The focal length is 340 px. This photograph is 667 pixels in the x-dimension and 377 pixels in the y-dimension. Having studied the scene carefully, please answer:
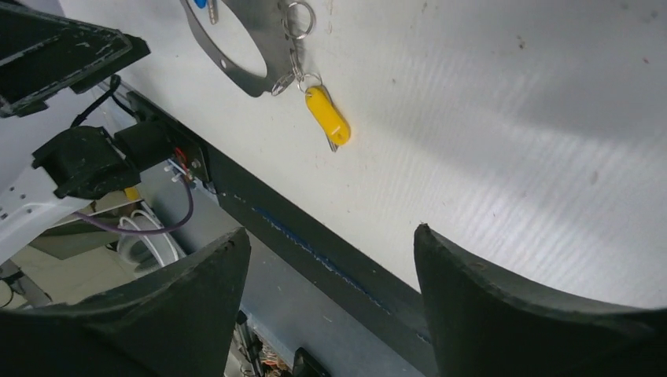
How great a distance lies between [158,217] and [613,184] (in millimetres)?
880

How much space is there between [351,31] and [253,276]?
1.567 feet

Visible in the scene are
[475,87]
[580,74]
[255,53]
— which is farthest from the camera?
[255,53]

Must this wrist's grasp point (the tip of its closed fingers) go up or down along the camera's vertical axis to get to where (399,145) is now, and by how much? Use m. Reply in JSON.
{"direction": "up", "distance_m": 0.048}

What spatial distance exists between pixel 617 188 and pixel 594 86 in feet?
0.16

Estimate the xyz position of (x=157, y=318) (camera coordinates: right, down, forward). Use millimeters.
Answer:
(-38, 27, 72)

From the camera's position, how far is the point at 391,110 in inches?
8.58

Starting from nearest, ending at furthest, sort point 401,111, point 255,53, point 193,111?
point 401,111 → point 255,53 → point 193,111

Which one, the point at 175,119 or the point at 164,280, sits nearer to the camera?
the point at 164,280

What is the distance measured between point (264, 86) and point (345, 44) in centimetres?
9.9

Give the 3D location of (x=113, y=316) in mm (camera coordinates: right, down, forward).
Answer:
(-38, 22, 58)

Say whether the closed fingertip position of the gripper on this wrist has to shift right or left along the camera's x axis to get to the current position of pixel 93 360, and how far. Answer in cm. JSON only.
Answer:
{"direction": "left", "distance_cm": 3.8}

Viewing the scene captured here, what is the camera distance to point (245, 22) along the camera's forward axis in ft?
0.86

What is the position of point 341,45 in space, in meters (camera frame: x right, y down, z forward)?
(0.005, -0.094, 0.217)

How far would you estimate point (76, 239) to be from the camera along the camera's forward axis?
0.89m

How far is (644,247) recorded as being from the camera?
160mm

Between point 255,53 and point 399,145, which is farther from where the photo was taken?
point 255,53

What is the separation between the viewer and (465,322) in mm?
93

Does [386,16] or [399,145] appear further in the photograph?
[399,145]

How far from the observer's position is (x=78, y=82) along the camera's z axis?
0.743 feet

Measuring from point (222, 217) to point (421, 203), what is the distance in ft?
1.25

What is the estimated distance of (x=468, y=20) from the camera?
0.16 m

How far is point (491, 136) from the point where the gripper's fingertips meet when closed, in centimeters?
10.4

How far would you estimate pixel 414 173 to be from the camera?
9.15 inches

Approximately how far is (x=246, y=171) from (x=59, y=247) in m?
0.80

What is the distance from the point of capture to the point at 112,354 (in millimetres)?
58

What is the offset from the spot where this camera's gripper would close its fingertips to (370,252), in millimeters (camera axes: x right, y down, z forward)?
(35, 39, 167)
